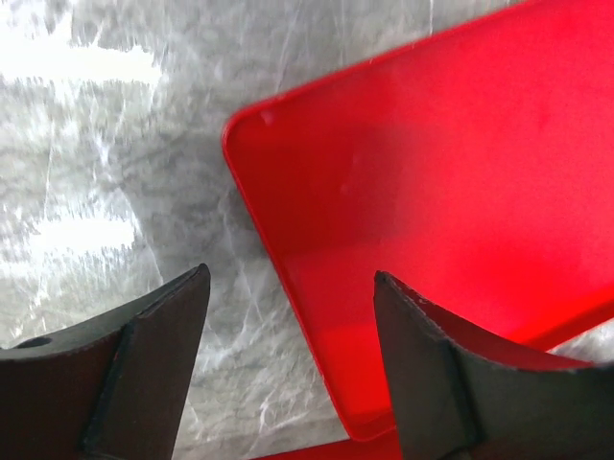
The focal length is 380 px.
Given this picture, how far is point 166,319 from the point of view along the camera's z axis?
0.345 feet

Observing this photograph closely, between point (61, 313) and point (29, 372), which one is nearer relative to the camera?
point (29, 372)

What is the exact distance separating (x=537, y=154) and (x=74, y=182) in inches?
7.96

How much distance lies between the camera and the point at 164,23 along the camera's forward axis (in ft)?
0.40

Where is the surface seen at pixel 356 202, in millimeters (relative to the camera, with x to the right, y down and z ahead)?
(22, -13, 166)

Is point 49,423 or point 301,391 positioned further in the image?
point 301,391

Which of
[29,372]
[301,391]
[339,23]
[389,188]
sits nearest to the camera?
[29,372]

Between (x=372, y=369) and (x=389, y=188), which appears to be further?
(x=372, y=369)

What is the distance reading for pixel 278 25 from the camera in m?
0.13

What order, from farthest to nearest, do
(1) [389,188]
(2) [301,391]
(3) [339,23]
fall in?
(2) [301,391]
(1) [389,188]
(3) [339,23]

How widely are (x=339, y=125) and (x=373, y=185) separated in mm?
32

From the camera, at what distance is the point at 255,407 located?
0.20m

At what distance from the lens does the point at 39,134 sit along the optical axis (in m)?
0.12

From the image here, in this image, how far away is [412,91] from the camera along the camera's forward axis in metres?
0.15

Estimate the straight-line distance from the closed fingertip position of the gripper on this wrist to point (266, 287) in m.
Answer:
0.03

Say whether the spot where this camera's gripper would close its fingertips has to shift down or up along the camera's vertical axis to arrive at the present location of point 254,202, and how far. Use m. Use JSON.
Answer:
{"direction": "up", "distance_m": 0.030}

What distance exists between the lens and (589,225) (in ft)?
0.69

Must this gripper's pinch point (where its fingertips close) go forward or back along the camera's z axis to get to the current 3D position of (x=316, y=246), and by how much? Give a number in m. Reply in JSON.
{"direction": "forward", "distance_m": 0.021}

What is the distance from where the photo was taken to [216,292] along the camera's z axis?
0.17 meters

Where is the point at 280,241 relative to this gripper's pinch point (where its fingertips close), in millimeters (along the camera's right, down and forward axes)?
(-5, -14, 16)

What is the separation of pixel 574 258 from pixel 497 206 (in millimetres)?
74

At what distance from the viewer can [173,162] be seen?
0.458ft

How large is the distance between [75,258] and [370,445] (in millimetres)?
196

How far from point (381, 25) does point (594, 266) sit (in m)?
0.20

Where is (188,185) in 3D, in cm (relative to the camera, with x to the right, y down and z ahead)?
(-4.5, -1.8, 14.5)

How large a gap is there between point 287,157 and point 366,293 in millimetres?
82

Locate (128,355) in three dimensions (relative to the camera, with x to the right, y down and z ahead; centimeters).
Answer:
(-4.0, 2.7, 8.3)
